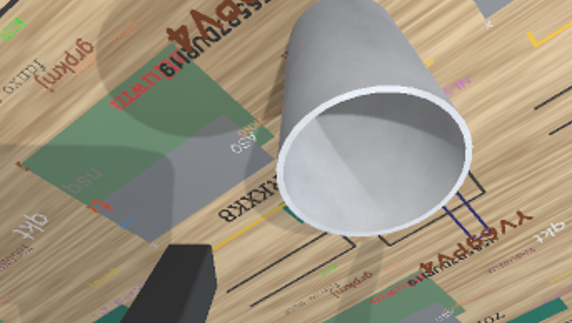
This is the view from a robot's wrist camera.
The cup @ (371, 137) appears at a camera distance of 33.2 cm.
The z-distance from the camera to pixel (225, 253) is 44.9 cm.
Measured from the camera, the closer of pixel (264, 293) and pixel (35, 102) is pixel (35, 102).
